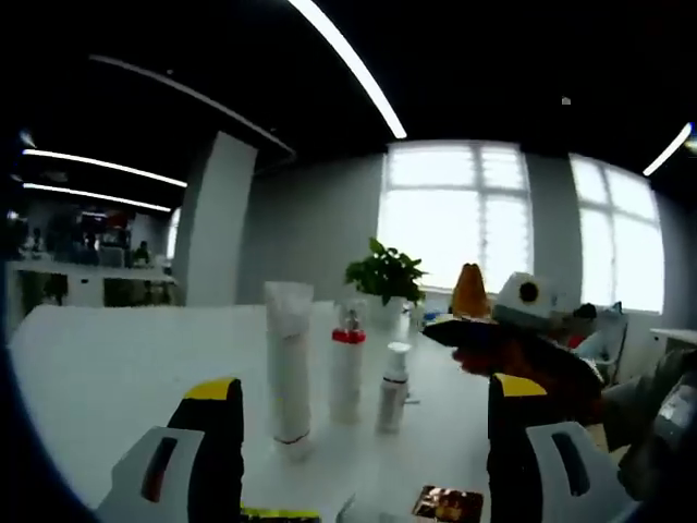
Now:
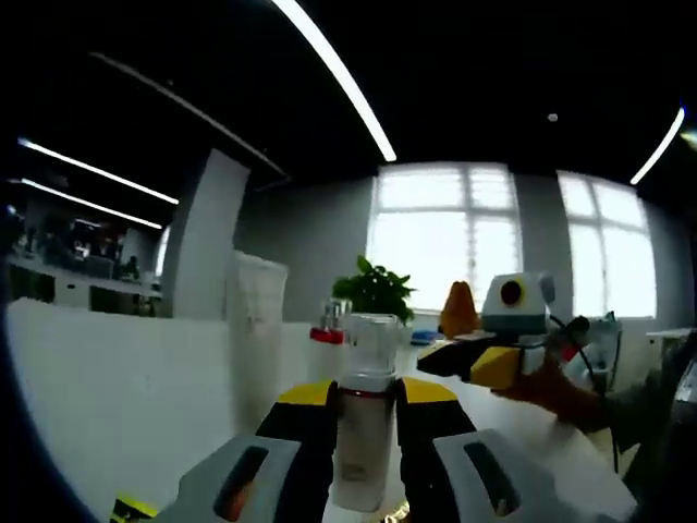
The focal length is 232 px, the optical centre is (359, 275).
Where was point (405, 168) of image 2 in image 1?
[416, 145]
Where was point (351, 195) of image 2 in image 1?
[361, 173]
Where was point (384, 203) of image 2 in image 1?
[395, 180]
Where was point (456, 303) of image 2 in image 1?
[467, 286]
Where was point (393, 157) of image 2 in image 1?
[403, 134]
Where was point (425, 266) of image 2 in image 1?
[436, 244]
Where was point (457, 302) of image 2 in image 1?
[468, 285]
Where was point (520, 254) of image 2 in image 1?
[530, 236]
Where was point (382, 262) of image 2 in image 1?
[393, 240]
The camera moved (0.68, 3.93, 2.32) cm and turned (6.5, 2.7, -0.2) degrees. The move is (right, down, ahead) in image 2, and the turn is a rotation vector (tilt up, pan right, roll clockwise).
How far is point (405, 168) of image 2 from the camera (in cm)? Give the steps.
Same point in image 1: (416, 145)
Lens distortion: too large to triangulate
Estimated depth ≈ 255.3 cm
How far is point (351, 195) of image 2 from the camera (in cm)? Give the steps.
Same point in image 1: (361, 173)
Lens distortion: small
Corrected for the turn = (361, 173) rotated by (-6.5, -2.7, 0.2) degrees = (350, 203)
Shift in y = 203 - 195 = 8 px, too small to triangulate
Estimated depth ≈ 272.5 cm
